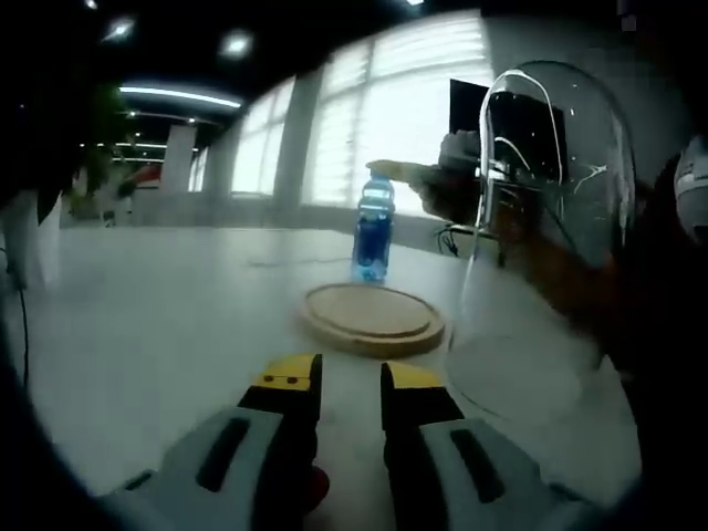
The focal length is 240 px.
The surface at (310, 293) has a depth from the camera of 291 millimeters.
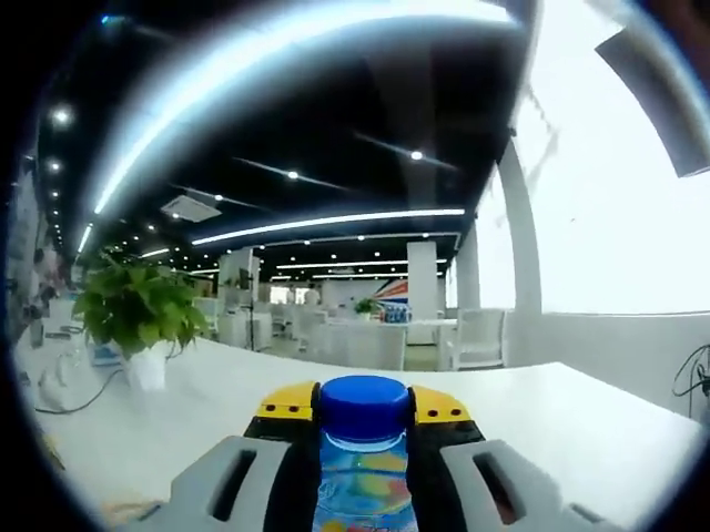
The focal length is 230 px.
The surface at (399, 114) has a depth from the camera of 2052 millimeters.
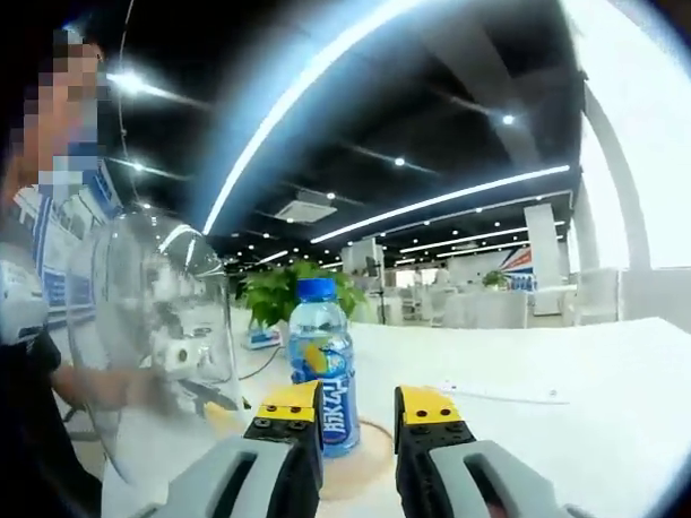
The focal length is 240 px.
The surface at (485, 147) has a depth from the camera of 2557 millimeters.
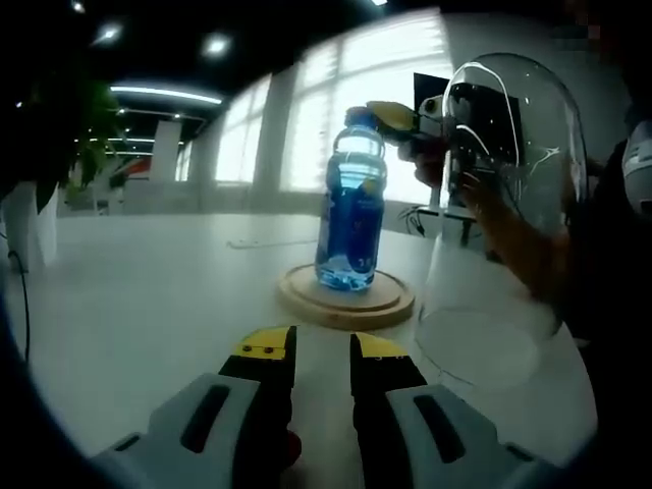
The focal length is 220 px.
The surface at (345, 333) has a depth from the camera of 181 millimeters.
